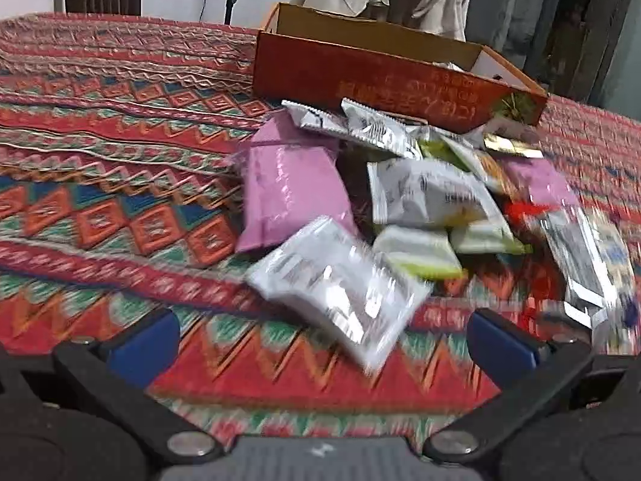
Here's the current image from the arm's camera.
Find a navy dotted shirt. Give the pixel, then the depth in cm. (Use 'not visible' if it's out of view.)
not visible

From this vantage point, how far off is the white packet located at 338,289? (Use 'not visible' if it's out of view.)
around 20.8 cm

